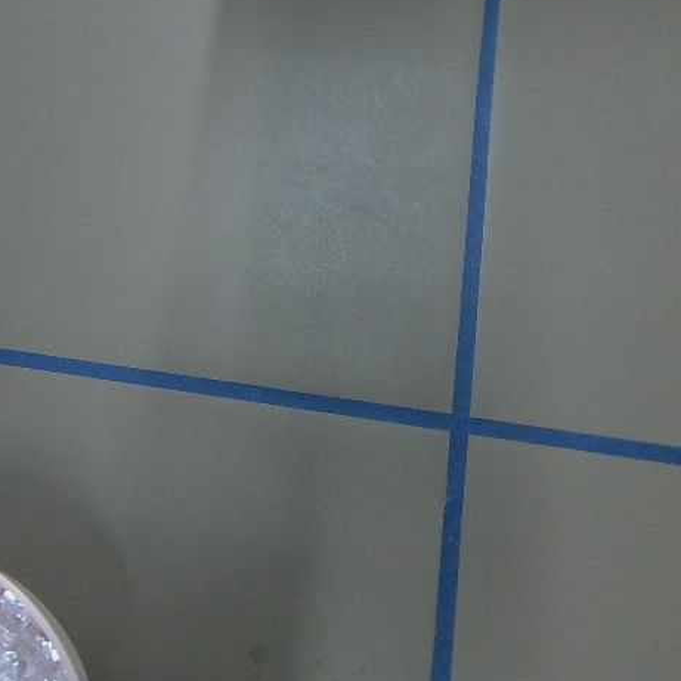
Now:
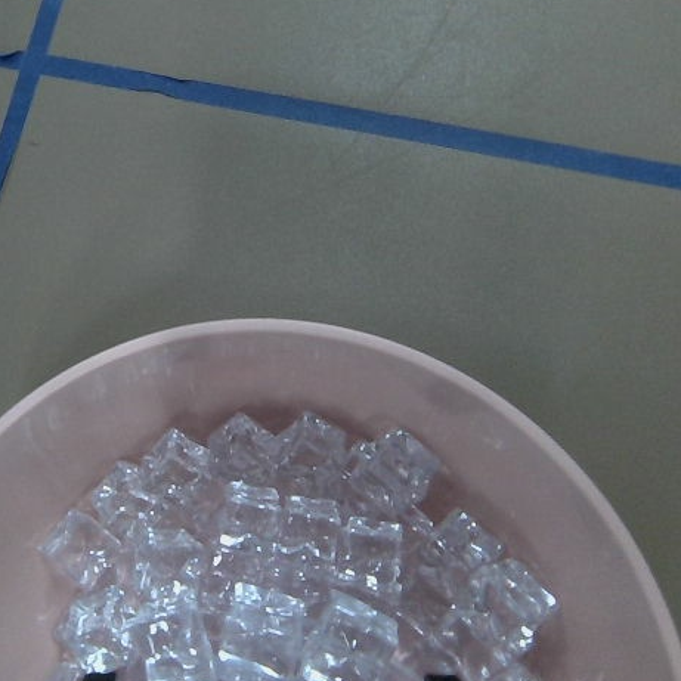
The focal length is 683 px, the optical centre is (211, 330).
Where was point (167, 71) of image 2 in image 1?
out of view
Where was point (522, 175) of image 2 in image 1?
[144, 394]
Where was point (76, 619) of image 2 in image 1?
out of view
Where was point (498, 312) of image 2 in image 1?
[127, 491]
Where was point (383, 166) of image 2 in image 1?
[55, 392]
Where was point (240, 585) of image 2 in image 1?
out of view
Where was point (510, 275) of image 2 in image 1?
[135, 464]
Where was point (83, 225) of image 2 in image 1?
out of view
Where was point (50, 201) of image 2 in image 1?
out of view
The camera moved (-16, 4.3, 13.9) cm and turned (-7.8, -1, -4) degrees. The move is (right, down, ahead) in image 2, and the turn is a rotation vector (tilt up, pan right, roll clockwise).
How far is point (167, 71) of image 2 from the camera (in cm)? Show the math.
In image 1: out of view, so can't triangulate
Estimated depth ≈ 30.1 cm
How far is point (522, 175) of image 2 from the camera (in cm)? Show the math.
In image 1: (144, 394)
Lens distortion: small
With the camera's turn undone = (144, 394) rotated by (7.8, 1, 4) degrees = (155, 296)
Disparity in x = 155 − 522 = -367 px
Pixels from centre = 155 − 211 = -56 px
Depth = (focal length × move right − pixels from centre × move ahead) / disparity = (683 × (-16) − (-56) × 13.9) / (-367) = (-10928 − (-778.4)) / (-367) = -10149.6 / (-367) = 27.7 cm
